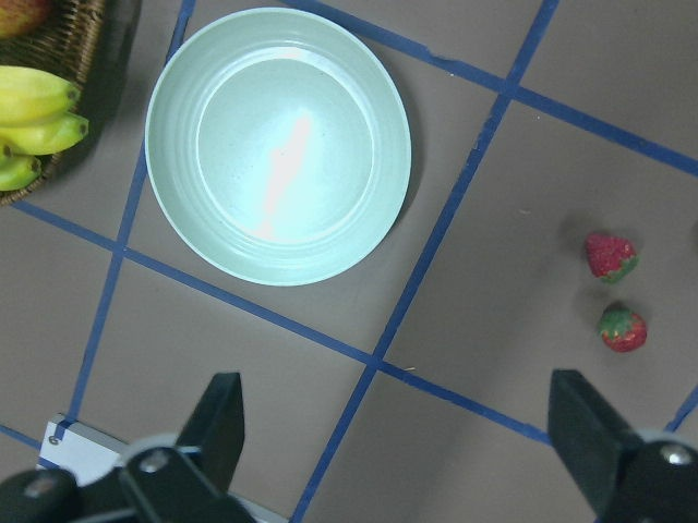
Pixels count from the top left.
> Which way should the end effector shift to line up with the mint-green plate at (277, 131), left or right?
left
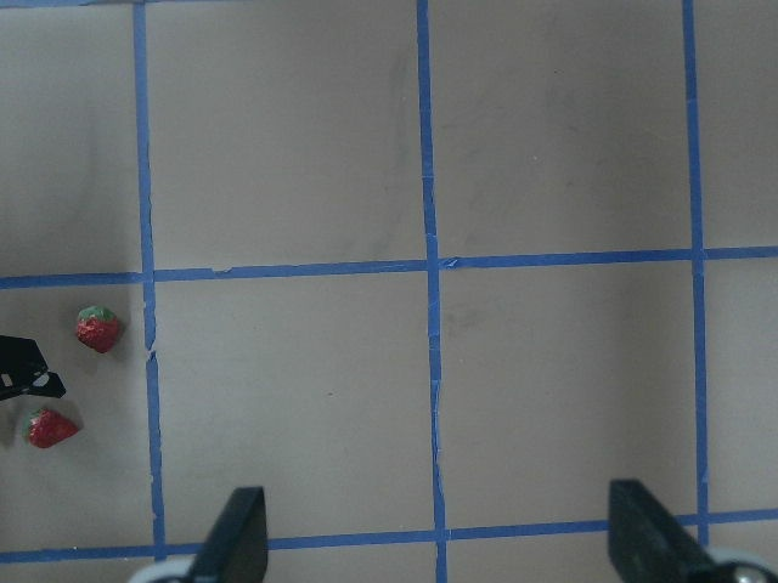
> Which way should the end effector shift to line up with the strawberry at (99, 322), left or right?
left
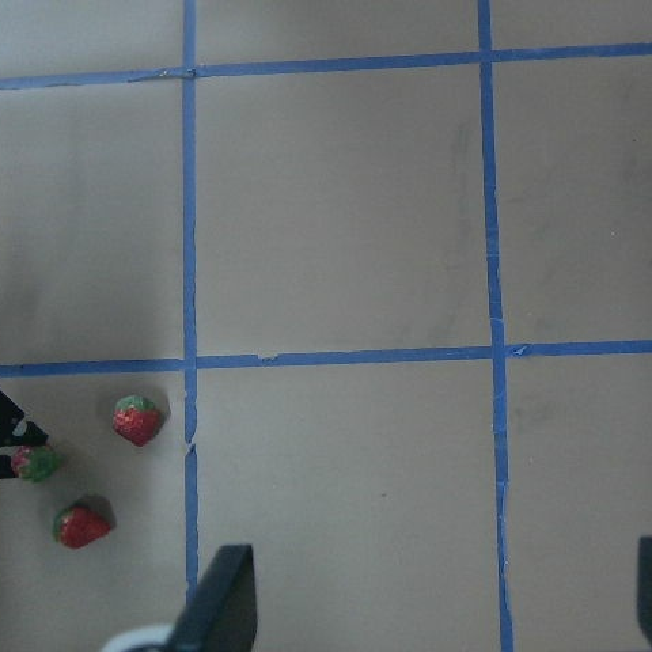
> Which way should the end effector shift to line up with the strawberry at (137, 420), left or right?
left
